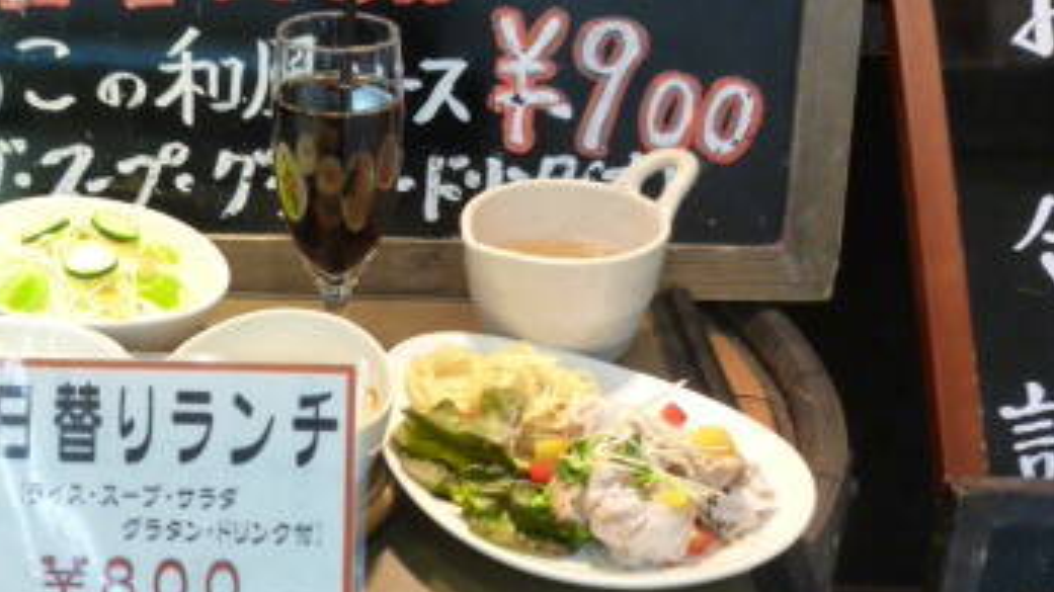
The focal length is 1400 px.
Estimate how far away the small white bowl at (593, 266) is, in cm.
74.9
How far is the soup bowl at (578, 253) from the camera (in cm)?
74.9
